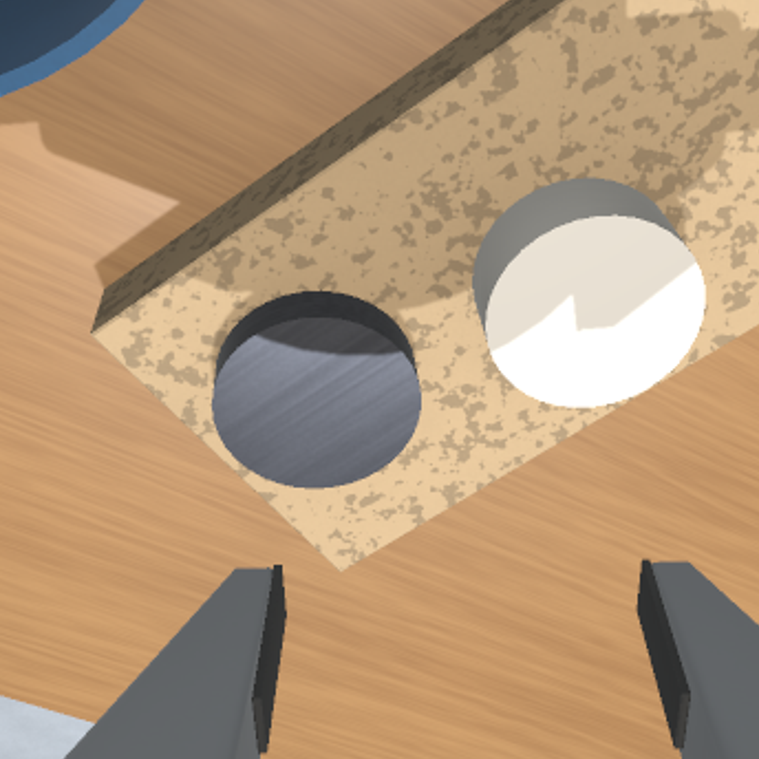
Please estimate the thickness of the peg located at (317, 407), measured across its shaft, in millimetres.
37
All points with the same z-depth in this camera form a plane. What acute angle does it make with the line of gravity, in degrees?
56
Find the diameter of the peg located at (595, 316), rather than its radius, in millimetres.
37
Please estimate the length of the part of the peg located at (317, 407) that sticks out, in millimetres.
9
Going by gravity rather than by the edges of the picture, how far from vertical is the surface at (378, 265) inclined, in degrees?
90
